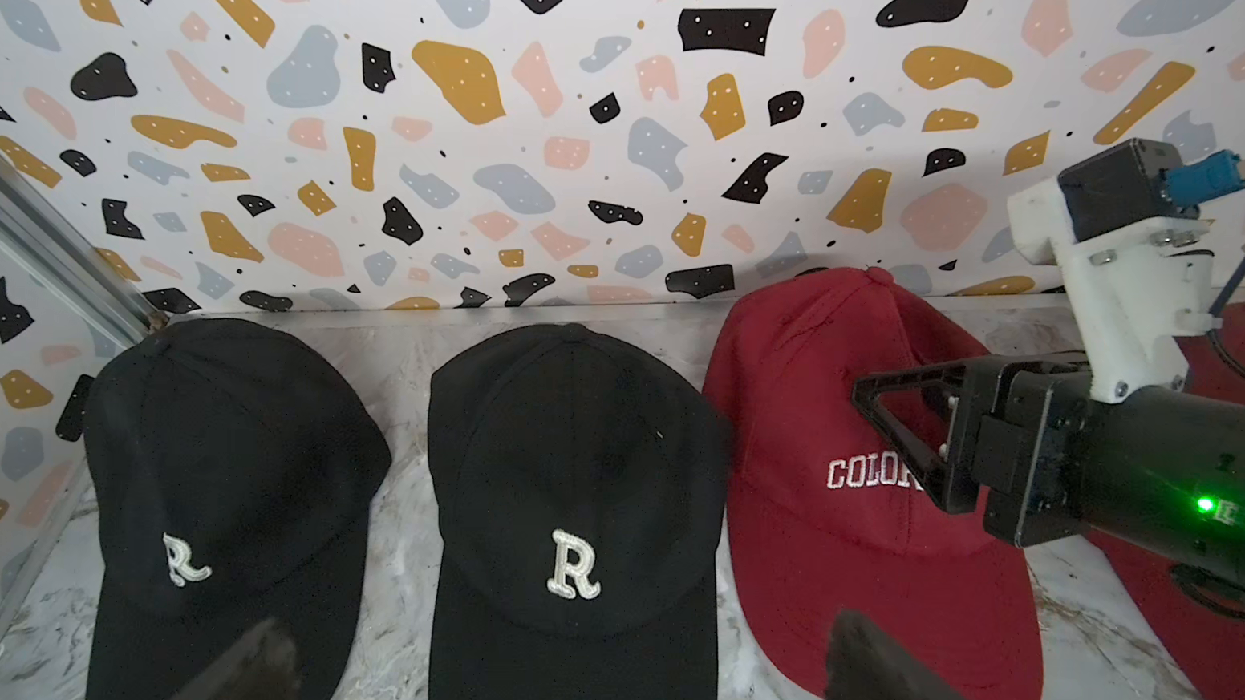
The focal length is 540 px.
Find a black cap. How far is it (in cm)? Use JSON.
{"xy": [236, 444], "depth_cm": 30.9}
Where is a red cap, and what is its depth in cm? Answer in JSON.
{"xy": [840, 537], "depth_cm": 29.7}
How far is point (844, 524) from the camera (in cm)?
29.1
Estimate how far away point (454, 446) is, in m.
0.32
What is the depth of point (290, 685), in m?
0.09
